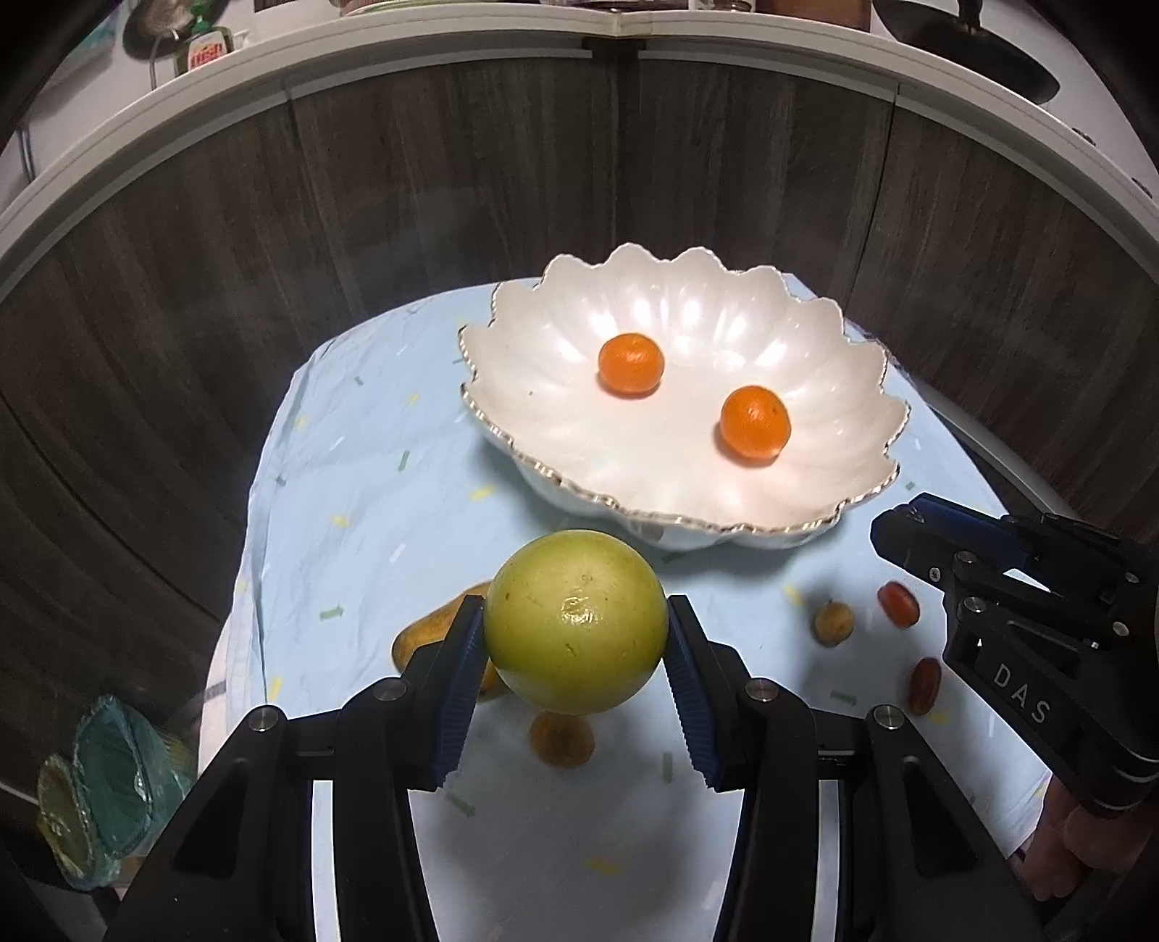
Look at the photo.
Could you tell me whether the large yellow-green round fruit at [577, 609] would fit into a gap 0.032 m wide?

No.

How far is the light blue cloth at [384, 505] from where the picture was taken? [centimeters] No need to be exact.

26

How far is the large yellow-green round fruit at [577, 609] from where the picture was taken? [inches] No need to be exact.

4

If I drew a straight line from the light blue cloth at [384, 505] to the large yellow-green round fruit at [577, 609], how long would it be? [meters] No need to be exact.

0.20

